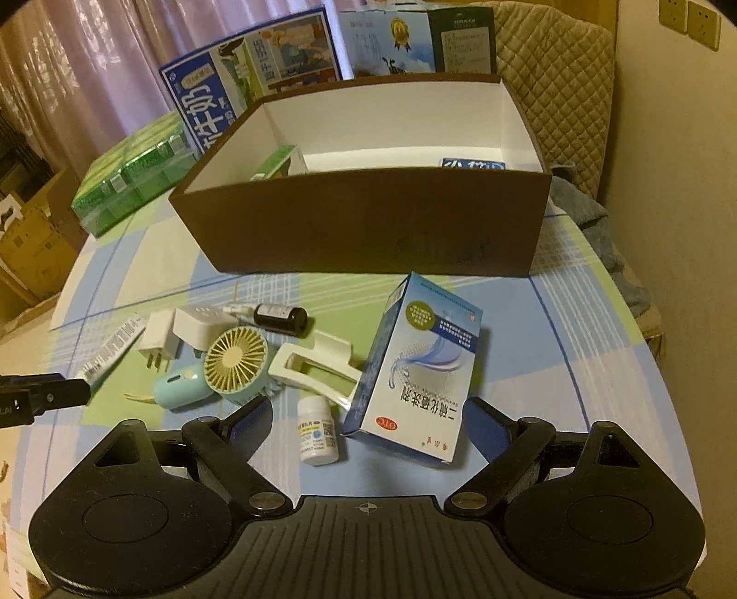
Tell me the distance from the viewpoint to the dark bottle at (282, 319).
It's roughly 29.7 cm from the lens.

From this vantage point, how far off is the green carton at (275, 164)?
39.0 cm.

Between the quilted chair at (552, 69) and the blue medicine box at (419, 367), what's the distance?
Straight line: 72.3 cm.

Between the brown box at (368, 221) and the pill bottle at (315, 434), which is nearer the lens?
I'd say the pill bottle.

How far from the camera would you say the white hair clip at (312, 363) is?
Roughly 26.9 cm from the viewpoint.

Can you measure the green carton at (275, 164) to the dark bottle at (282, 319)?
Around 21.9 cm, point to point.

